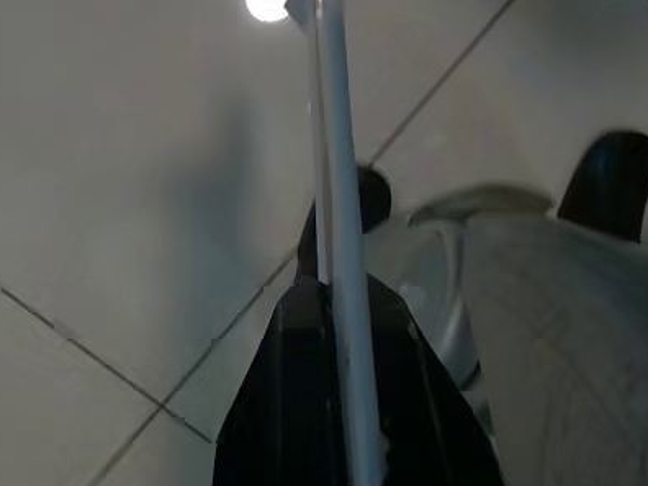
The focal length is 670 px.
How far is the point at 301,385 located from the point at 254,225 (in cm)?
55.6

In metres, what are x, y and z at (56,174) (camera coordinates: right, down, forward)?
(-0.245, -0.063, 0.594)

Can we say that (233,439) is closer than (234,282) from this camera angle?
Yes

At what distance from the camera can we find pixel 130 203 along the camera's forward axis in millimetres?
608

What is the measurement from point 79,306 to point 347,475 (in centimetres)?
60.4

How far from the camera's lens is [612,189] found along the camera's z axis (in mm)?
657

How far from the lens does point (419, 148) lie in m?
0.626

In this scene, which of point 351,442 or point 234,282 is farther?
point 234,282

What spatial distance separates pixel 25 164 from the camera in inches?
23.17

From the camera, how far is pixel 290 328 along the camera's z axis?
0.082 meters

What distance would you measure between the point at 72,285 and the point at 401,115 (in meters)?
0.346

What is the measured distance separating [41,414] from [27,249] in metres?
0.166

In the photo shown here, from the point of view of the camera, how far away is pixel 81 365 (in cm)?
63.6

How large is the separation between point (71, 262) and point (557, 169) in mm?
466

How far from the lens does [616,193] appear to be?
2.160 ft

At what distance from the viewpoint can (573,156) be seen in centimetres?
64.6

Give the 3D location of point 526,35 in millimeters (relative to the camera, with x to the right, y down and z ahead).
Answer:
(182, -189, 612)

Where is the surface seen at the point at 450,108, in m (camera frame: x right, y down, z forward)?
(0.116, -0.124, 0.620)

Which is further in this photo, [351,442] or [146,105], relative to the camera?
[146,105]

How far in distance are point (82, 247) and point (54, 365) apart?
12.0cm

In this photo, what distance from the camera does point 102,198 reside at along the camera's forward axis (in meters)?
0.604
